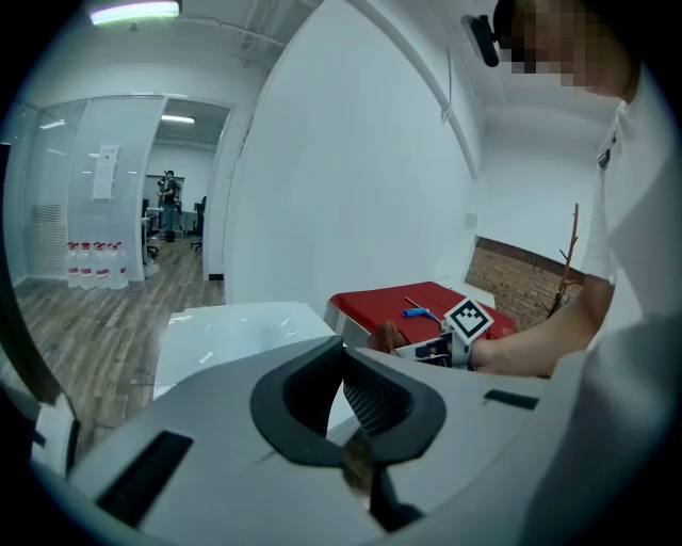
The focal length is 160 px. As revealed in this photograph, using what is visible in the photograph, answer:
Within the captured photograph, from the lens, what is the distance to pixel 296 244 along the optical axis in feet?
1.691

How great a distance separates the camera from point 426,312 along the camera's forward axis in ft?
2.189

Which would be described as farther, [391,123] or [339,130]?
[391,123]

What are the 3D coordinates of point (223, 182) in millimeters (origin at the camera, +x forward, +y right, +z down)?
(1609, -1481, -1068)

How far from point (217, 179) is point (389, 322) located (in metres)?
2.388

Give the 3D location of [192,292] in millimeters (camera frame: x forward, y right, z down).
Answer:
(1506, -1783, 293)

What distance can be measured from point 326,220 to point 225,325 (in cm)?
44.9

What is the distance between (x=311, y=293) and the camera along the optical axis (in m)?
0.622

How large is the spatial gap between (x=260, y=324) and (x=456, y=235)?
81.03 inches

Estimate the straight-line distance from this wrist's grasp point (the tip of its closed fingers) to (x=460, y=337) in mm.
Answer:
224

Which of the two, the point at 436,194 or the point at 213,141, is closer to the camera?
the point at 436,194

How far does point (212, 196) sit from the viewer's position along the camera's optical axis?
1.597 m

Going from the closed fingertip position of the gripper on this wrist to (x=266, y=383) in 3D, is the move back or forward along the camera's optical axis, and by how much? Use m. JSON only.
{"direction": "back", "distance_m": 0.057}

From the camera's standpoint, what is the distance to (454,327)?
0.230m

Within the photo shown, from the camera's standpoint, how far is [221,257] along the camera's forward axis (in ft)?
6.207

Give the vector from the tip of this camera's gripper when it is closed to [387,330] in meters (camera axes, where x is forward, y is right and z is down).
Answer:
(0.190, 0.081, 0.069)

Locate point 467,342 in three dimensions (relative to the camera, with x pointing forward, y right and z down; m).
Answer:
(0.207, 0.201, 0.120)

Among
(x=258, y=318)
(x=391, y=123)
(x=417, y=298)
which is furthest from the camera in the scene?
(x=417, y=298)

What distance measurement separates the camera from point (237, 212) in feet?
1.222

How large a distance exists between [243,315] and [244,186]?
329 mm

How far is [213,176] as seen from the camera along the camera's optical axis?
152.1 cm

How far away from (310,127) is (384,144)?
1.173 ft

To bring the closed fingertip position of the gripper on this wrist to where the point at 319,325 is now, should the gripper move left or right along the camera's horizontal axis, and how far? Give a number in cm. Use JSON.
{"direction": "left", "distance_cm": 5.5}

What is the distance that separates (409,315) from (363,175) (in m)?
0.601

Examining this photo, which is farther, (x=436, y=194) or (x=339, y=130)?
(x=436, y=194)

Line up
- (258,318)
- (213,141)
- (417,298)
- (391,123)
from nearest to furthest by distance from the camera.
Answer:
(258,318), (391,123), (417,298), (213,141)

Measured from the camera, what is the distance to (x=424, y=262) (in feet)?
3.998
